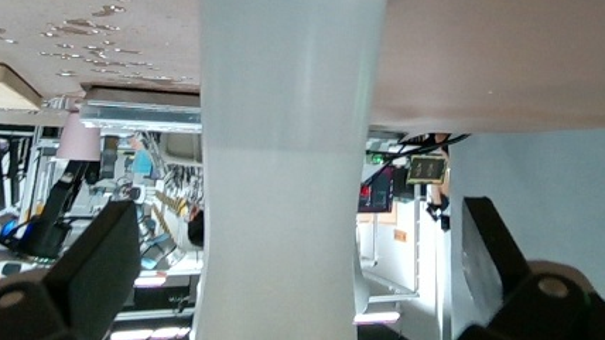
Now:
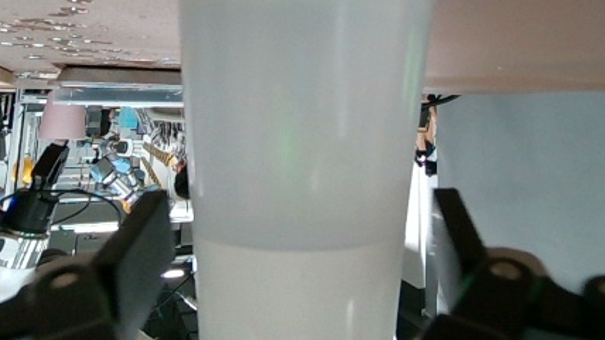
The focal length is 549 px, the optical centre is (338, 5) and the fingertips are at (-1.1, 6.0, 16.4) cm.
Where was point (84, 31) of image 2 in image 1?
[117, 36]
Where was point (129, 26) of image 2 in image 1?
[156, 29]
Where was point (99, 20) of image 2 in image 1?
[132, 21]
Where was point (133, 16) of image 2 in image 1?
[160, 16]
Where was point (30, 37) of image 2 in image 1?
[69, 44]
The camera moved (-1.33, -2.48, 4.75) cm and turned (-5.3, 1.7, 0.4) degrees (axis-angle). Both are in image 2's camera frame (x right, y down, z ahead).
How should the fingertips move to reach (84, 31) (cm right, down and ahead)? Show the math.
Match in image 1: (117, 36)
Lens distortion: small
Corrected for the turn = (117, 36) rotated by (5.3, -1.7, -0.4) degrees = (98, -13)
Shift in y = -13 - 31 = -44 px
Pixels from centre = -13 - 5 = -18 px
Depth = (focal length × move down - pixels from centre × move ahead) / shift = (549 × (-2.48) - (-18) × 4.75) / (-44) = (-1361.52 - (-85.5)) / (-44) = -1276.02 / (-44) = 29.0 cm
Right of the camera = (x - centre x) × depth / focal length = (84 - 338) × 29.0 / 549 = -13.4 cm
Down from the camera = (y - centre y) × depth / focal length = (31 - 5) × 29.0 / 549 = 1.4 cm
From the fingertips = (right, down, depth) - fingertips = (-13.4, 1.4, 29.0) - (-1.1, 6.0, 16.4) = (-12.3, -4.6, 12.6) cm
Between the fingers? no
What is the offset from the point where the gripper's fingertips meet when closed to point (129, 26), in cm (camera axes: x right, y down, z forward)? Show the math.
Match in image 1: (156, 29)
Lens distortion: small
Corrected for the turn = (156, 29) rotated by (5.3, -1.7, -0.4) degrees = (138, -20)
Shift in y = -20 - 26 = -46 px
Pixels from centre = -20 - 5 = -25 px
Depth = (focal length × move down - pixels from centre × move ahead) / shift = (549 × (-2.48) - (-25) × 4.75) / (-46) = (-1361.52 - (-118.75)) / (-46) = -1242.77 / (-46) = 27.0 cm
Right of the camera = (x - centre x) × depth / focal length = (129 - 338) × 27.0 / 549 = -10.3 cm
Down from the camera = (y - centre y) × depth / focal length = (26 - 5) × 27.0 / 549 = 1.0 cm
From the fingertips = (right, down, depth) - fingertips = (-10.3, 1.0, 27.0) - (-1.1, 6.0, 16.4) = (-9.2, -5.0, 10.6) cm
Between the fingers? no
